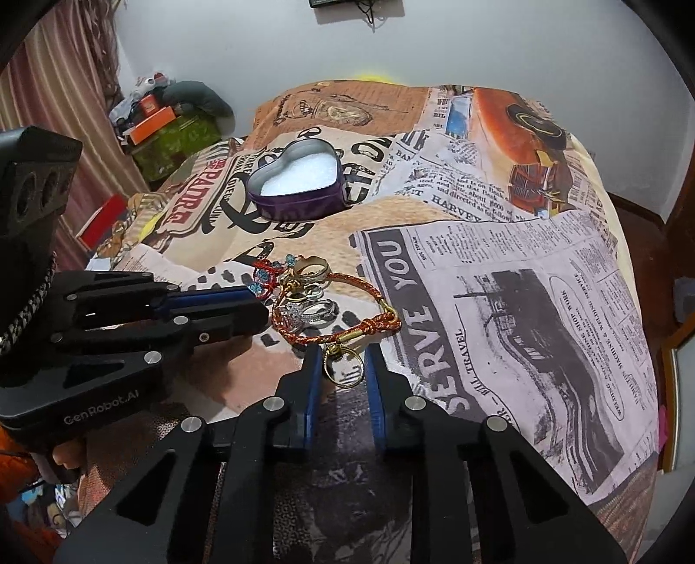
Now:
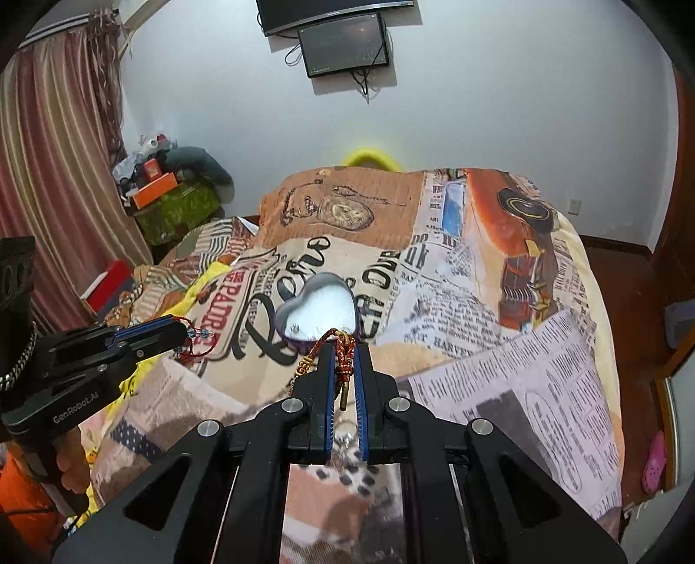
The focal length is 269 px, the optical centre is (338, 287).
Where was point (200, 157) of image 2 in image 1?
[199, 90]
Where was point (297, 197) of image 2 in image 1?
[291, 102]
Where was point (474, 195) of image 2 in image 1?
[481, 107]
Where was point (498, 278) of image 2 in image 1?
[507, 176]
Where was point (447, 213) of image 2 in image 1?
[452, 121]
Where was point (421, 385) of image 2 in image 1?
[417, 239]
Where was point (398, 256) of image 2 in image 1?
[393, 136]
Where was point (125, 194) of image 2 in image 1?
[122, 134]
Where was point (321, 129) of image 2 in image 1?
[324, 57]
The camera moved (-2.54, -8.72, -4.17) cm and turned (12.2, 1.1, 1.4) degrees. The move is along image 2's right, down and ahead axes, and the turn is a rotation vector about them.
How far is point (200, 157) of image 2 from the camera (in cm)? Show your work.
Same point in image 1: (199, 90)
Lens distortion: too large to triangulate
Estimated depth ≈ 131.0 cm
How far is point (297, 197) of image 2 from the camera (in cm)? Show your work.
Same point in image 1: (291, 102)
Lens distortion: too large to triangulate
Estimated depth ≈ 61.2 cm
